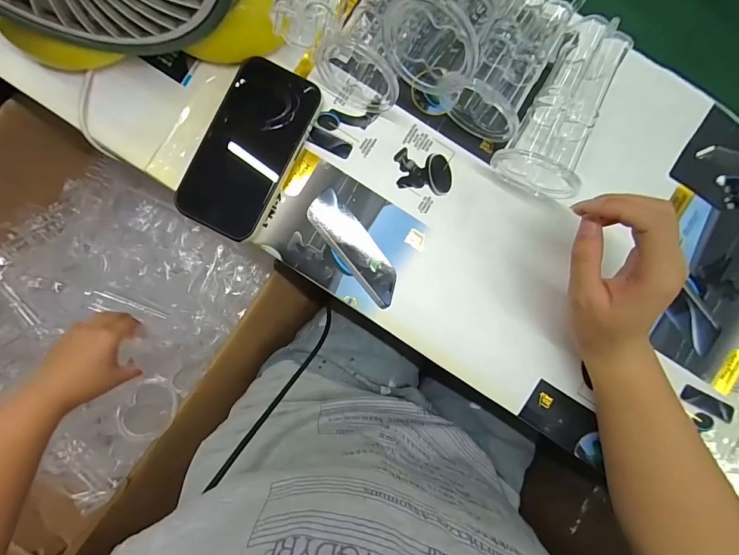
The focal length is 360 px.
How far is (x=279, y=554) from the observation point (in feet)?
0.652

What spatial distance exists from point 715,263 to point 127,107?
54.9 centimetres

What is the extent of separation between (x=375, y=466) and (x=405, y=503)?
39 mm

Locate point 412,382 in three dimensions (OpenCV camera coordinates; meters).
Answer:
(0.059, 0.144, 0.500)

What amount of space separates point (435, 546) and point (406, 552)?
0.073 ft

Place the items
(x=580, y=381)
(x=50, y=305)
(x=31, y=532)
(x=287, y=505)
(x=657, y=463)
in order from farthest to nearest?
(x=50, y=305)
(x=31, y=532)
(x=580, y=381)
(x=657, y=463)
(x=287, y=505)

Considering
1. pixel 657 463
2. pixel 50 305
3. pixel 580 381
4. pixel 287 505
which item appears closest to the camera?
pixel 287 505

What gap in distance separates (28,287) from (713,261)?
0.854 m

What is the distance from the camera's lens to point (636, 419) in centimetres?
27.7

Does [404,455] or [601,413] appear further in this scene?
[404,455]

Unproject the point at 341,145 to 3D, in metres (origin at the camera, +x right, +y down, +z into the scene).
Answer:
(-0.025, -0.119, 0.331)

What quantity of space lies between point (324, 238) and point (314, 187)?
0.154 ft

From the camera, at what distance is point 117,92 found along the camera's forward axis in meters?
0.326

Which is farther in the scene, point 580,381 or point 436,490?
point 580,381

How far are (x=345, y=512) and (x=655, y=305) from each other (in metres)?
0.241

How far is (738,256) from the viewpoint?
33.4 centimetres

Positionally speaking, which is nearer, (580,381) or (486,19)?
(486,19)

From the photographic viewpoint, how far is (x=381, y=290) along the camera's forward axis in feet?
1.072

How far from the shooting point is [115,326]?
43.9 centimetres

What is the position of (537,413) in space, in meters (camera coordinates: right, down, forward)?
(0.151, 0.123, 0.326)

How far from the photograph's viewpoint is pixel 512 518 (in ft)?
1.050

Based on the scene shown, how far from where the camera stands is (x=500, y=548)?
254 mm

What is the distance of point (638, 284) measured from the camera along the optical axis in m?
0.234
